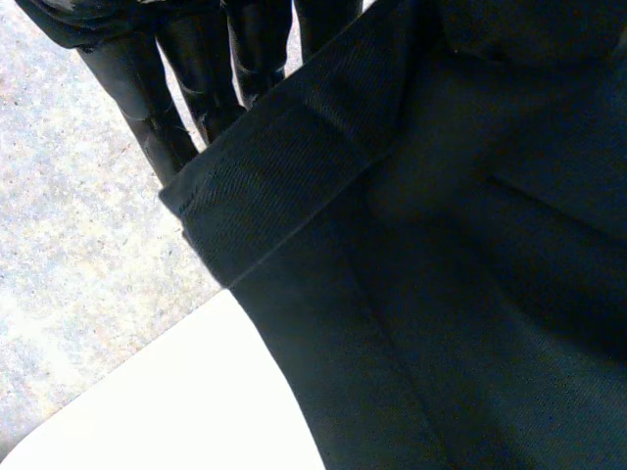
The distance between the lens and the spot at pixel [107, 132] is 54 cm.
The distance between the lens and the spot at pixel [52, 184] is 52 cm.
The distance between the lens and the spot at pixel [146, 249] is 58 cm.
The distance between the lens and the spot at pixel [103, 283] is 56 cm.
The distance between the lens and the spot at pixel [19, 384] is 54 cm.
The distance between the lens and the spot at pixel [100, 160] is 54 cm.
